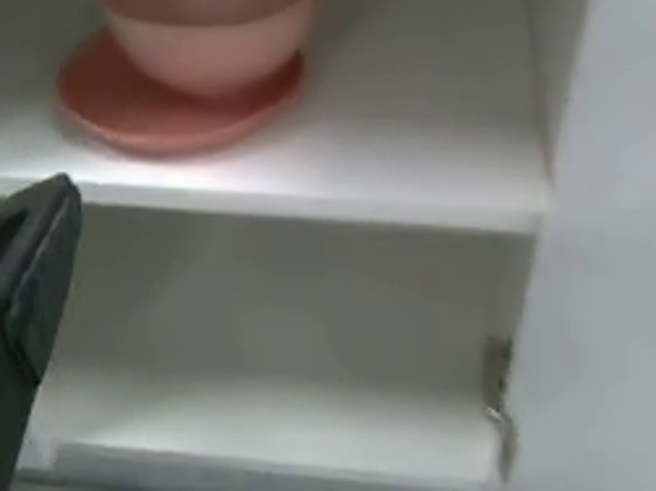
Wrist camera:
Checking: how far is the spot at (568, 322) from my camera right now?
About 17.7 in.
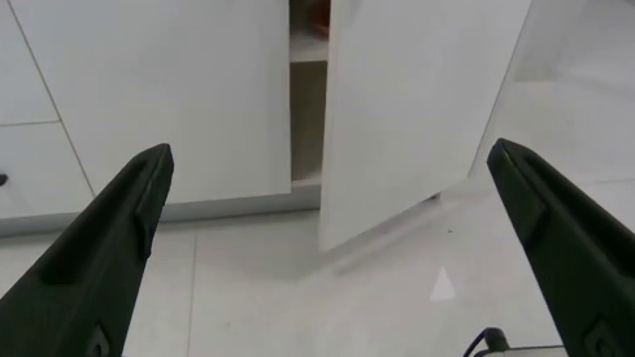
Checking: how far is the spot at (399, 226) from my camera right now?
About 37.4 in.
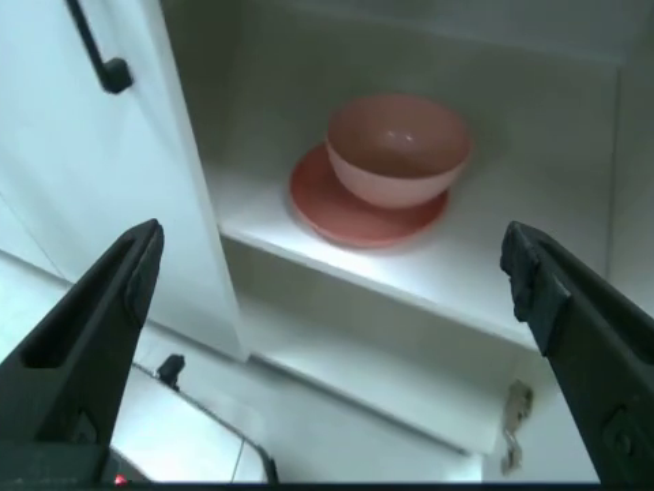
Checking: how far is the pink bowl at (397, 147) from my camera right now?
About 19.3 in.
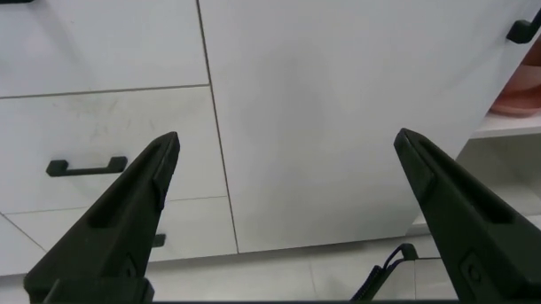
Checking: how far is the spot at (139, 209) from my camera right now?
About 3.5 in.
